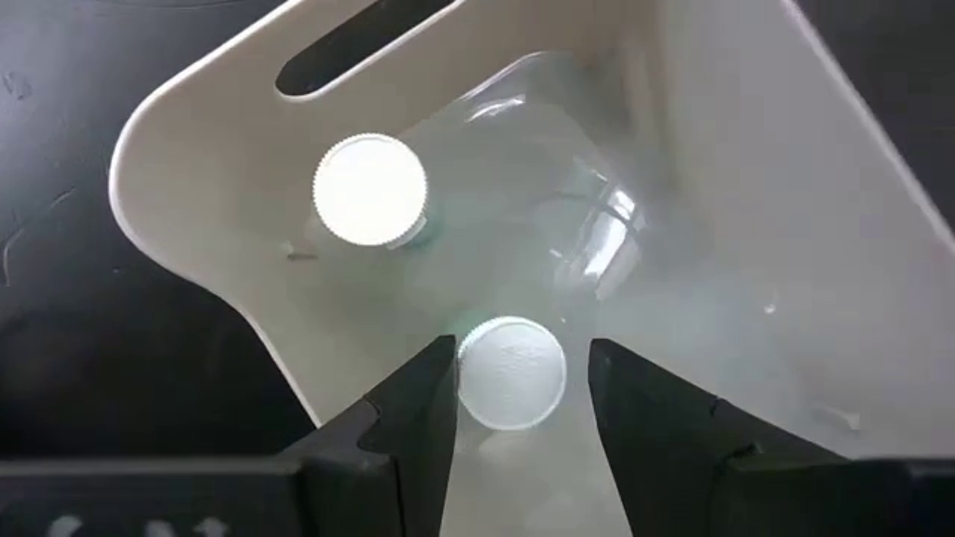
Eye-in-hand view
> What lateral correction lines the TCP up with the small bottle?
Roughly 4 mm to the left for the small bottle.
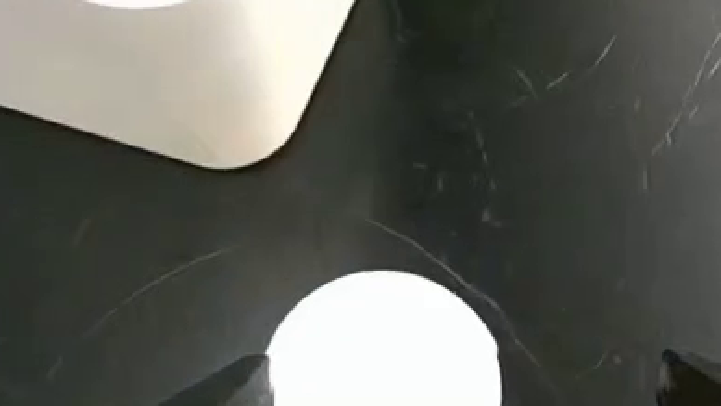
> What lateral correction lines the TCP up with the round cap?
Roughly 17 mm to the left for the round cap.
